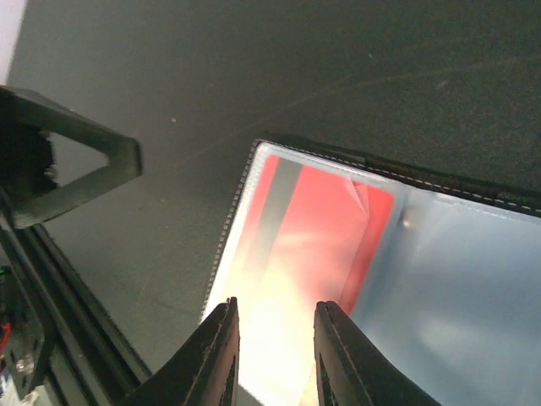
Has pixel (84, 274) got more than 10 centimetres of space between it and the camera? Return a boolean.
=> true
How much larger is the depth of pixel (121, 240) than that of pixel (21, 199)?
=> 7.1 centimetres
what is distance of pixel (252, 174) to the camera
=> 14.0 centimetres
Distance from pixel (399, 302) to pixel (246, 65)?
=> 13.2 centimetres
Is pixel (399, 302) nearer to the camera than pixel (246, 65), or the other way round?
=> pixel (399, 302)
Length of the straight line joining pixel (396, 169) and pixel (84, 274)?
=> 23.8 centimetres
